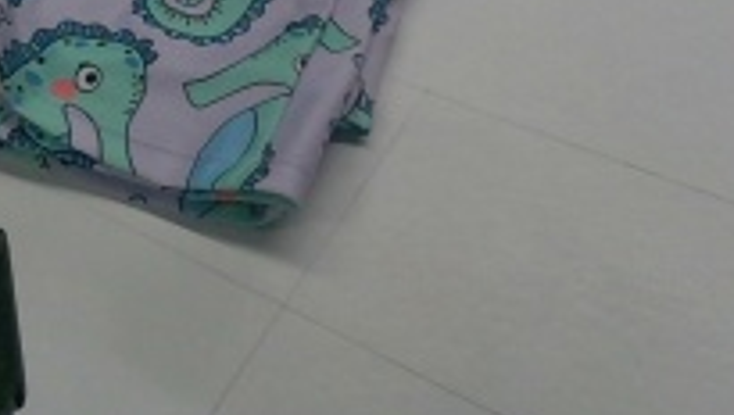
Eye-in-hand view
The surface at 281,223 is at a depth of 9.5 inches.
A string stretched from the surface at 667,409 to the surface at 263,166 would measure 5.0 inches.
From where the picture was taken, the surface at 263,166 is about 8.8 inches away.
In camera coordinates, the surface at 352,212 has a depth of 9.6 inches.
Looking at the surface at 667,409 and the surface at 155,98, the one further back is the surface at 155,98.
